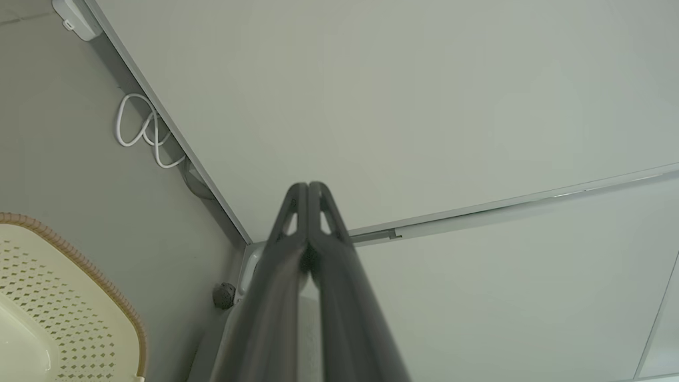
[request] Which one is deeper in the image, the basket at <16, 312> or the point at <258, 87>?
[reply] The point at <258, 87>.
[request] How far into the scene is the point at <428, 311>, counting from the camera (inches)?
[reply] 44.0 inches.
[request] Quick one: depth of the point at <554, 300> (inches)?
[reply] 41.4 inches.
